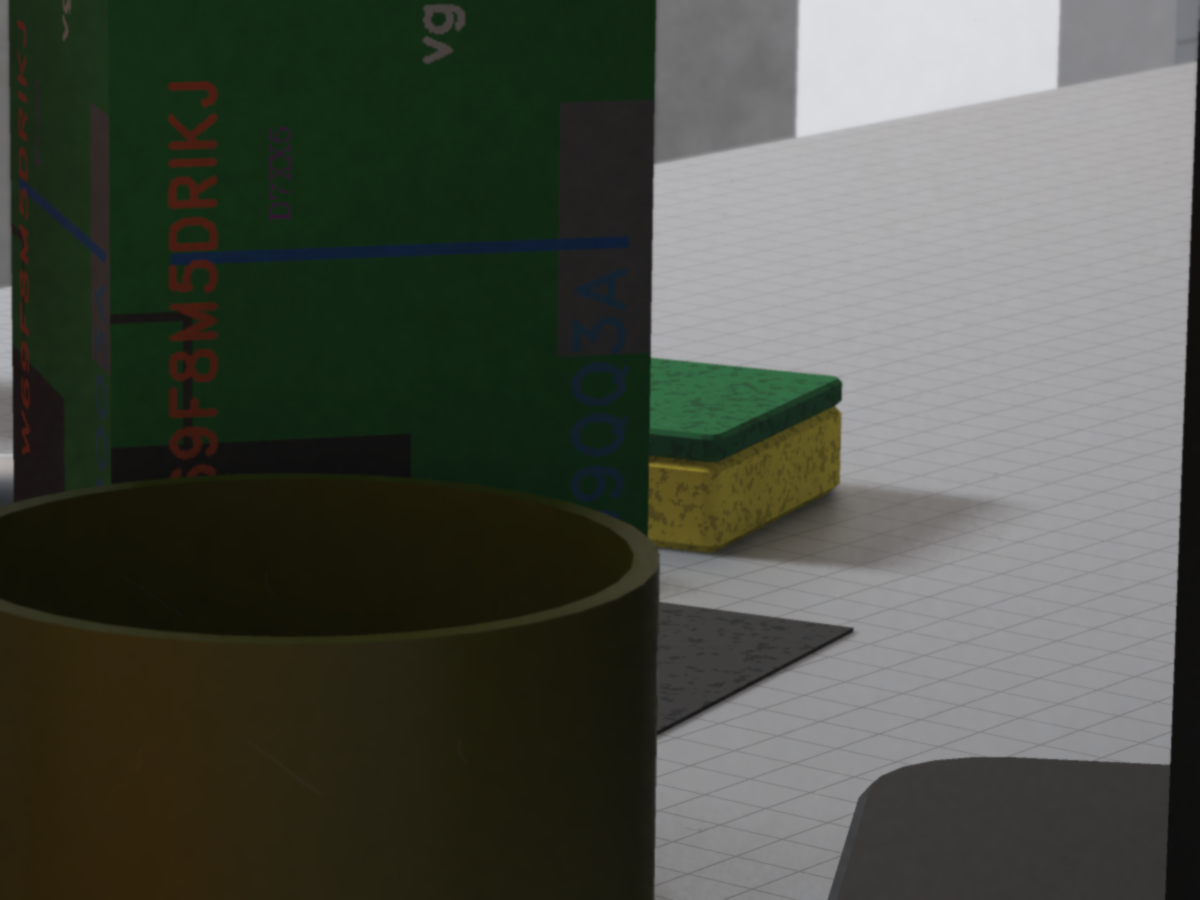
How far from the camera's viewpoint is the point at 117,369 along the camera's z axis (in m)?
0.64

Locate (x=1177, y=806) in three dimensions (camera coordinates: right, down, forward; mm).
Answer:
(85, 53, 763)

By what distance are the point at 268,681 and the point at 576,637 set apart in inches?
1.44

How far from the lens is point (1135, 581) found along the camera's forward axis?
42.37 inches

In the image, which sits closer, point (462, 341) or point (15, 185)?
point (462, 341)

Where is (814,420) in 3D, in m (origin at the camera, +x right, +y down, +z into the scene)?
(0.047, -0.007, 1.139)

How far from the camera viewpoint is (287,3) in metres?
0.63

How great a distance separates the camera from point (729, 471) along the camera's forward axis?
1.09 metres

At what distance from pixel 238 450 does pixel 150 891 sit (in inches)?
3.69

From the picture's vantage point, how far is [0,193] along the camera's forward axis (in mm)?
4285

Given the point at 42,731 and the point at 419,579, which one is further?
the point at 419,579

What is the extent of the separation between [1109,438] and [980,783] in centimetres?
33.8

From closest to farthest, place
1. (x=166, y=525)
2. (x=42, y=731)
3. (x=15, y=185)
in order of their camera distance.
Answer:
(x=42, y=731) → (x=166, y=525) → (x=15, y=185)

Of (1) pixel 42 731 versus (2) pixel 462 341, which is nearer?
(1) pixel 42 731

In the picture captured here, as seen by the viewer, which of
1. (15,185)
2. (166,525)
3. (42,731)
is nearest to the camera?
(42,731)

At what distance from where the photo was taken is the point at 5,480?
1.04 meters

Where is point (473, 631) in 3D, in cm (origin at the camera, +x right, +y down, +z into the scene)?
(-1.4, 2.0, 56.0)

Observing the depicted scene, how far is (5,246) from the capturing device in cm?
429.6

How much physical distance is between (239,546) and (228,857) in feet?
0.27

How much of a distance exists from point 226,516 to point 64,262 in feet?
0.16

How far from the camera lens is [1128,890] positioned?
32.58 inches

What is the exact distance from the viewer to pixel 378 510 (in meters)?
0.63

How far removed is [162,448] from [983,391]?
646 mm
